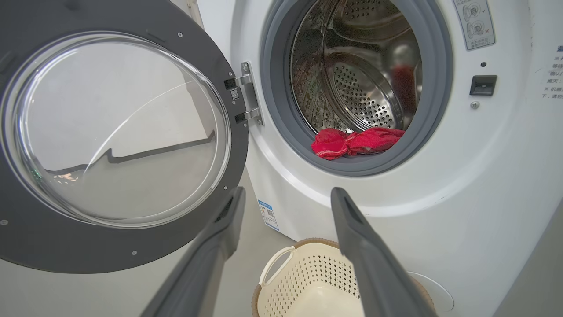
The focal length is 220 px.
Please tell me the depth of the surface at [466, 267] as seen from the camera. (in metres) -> 0.329 metres
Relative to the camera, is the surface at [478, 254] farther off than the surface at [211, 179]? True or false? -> False
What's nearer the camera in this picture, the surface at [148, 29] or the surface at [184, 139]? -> The surface at [148, 29]
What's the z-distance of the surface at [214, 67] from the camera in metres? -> 0.424 metres
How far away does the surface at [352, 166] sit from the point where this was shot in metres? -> 0.408 metres
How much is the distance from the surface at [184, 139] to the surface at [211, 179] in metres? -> 0.099 metres
